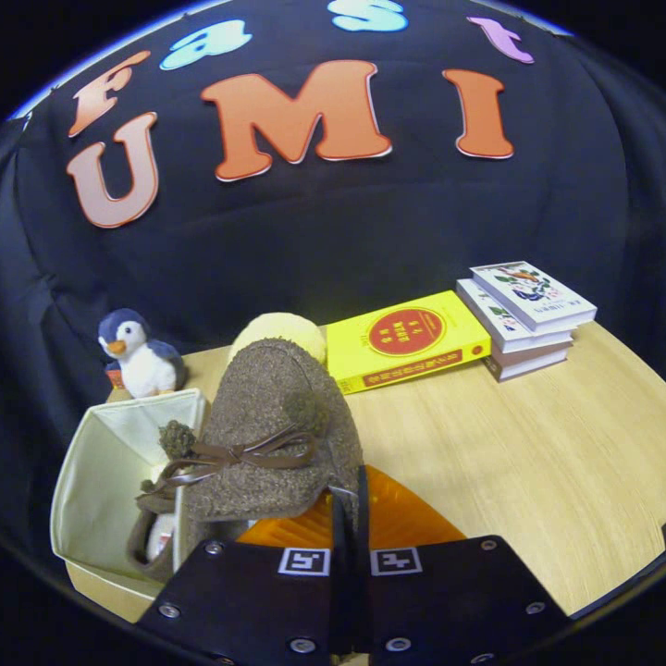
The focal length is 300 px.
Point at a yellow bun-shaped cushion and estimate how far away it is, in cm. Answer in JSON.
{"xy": [276, 325], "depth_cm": 46.8}
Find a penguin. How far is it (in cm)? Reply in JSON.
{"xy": [148, 359], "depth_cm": 46.7}
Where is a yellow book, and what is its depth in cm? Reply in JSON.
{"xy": [407, 340], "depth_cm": 48.7}
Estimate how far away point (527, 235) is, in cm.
64.2
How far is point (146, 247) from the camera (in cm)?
56.5
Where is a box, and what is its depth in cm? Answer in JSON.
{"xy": [116, 456], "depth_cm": 29.5}
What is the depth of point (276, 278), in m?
0.665
